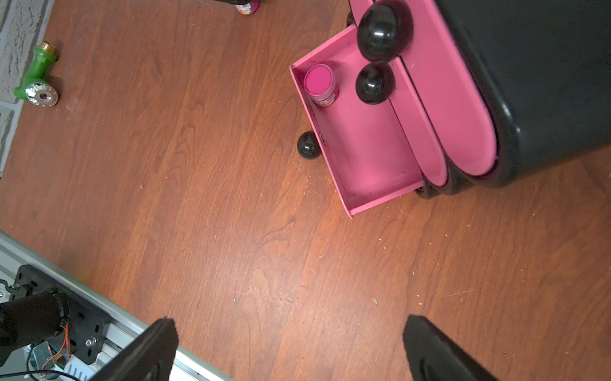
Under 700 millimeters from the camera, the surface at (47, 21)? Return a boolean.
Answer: True
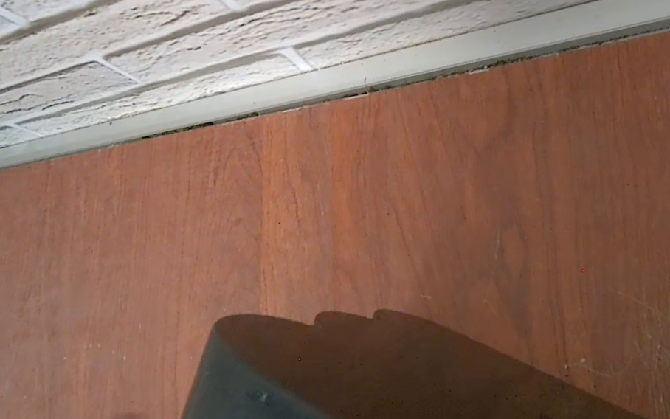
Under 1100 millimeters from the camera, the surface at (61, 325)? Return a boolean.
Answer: True
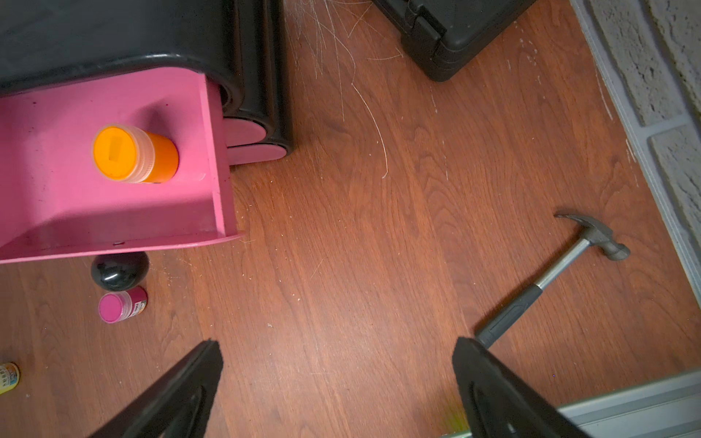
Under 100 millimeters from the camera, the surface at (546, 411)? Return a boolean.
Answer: True
